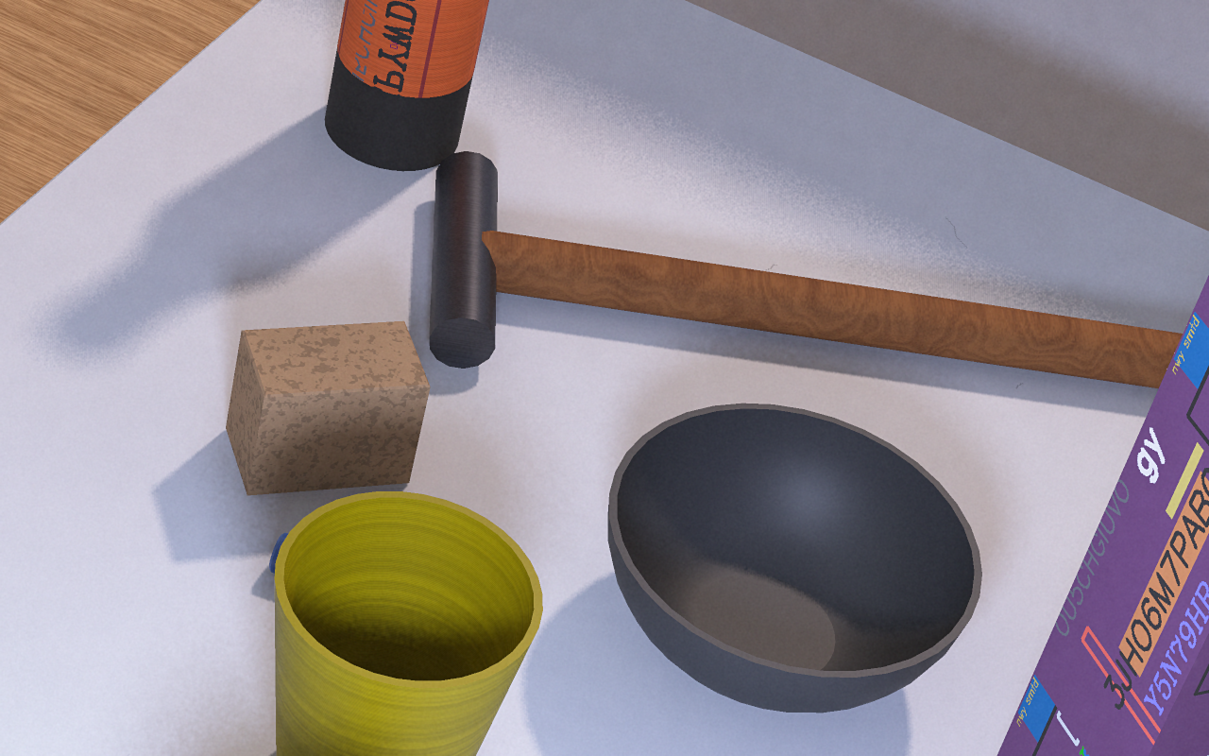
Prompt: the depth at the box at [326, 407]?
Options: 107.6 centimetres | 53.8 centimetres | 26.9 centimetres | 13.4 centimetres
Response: 107.6 centimetres

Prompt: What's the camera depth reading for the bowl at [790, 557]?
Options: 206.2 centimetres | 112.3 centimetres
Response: 112.3 centimetres

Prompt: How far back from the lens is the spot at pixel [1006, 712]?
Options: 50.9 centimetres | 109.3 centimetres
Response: 109.3 centimetres

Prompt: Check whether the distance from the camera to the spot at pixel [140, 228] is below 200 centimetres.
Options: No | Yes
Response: Yes

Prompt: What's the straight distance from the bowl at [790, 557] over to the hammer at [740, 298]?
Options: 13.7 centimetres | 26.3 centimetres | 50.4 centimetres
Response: 13.7 centimetres

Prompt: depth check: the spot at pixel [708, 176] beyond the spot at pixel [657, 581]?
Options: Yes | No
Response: Yes

